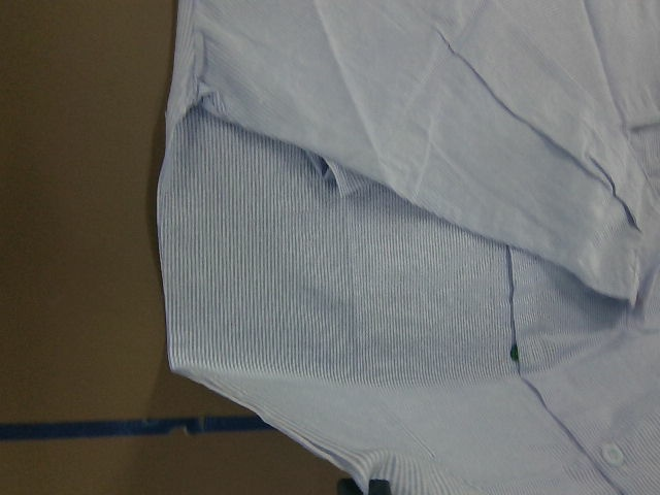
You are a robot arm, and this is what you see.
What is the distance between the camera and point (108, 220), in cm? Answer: 30.0
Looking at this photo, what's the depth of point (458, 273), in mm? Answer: 362
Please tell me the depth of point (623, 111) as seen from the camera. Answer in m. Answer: 0.430
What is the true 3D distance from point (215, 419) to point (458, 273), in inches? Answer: 8.0
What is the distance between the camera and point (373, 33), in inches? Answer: 13.9
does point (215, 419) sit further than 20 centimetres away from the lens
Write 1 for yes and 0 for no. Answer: 1
